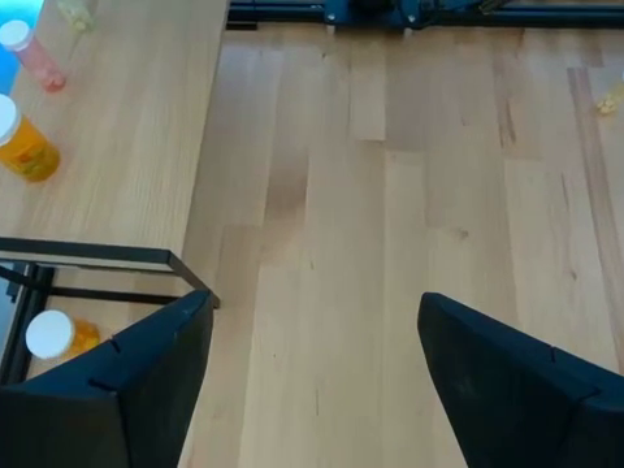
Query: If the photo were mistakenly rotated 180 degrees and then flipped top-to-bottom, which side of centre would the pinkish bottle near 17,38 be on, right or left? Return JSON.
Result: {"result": "right"}
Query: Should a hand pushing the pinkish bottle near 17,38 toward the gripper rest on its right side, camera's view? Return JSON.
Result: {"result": "no"}
